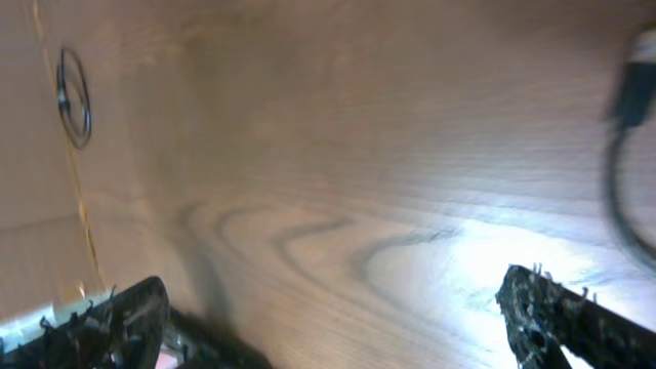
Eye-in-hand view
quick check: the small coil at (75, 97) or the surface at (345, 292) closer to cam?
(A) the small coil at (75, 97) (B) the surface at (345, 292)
B
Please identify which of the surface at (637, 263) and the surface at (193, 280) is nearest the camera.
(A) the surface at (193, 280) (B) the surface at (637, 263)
B
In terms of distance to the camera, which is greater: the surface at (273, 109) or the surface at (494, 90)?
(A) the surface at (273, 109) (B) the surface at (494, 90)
A
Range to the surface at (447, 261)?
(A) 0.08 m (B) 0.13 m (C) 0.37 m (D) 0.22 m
D
